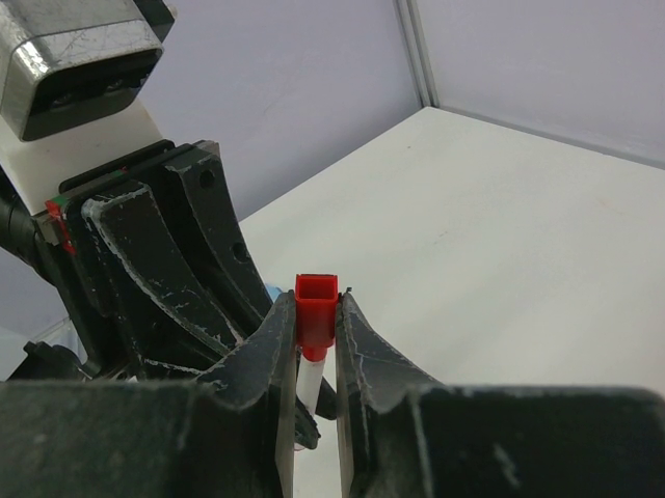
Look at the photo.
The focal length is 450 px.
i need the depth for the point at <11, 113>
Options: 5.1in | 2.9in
5.1in
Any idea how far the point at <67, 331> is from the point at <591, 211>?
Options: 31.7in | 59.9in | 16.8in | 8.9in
31.7in
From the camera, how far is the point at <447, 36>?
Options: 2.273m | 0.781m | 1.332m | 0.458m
0.781m
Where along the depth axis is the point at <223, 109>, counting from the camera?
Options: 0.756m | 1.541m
0.756m
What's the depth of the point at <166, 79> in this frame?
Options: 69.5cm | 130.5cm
69.5cm
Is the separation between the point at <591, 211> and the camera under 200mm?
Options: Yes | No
No
